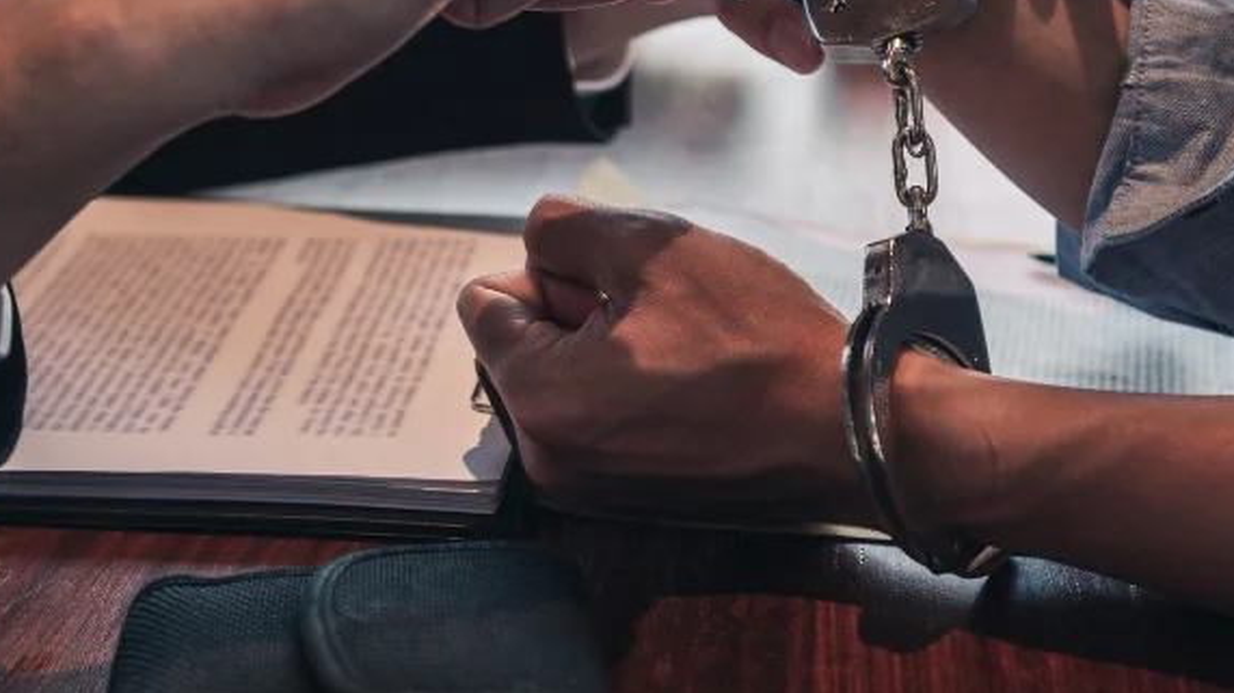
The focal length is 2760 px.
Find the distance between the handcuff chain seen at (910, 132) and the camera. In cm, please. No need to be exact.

Around 83cm.

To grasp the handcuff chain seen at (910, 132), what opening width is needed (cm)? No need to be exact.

Around 1cm.

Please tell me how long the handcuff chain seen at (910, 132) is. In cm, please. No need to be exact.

Around 6cm.

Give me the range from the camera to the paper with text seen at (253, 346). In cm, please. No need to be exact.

Around 88cm.

